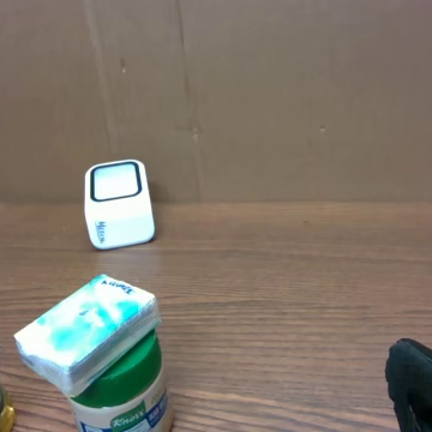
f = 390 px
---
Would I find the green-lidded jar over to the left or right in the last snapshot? left
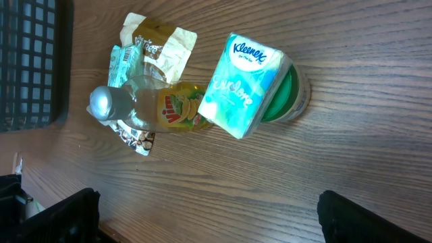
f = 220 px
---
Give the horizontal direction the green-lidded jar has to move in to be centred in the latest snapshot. left
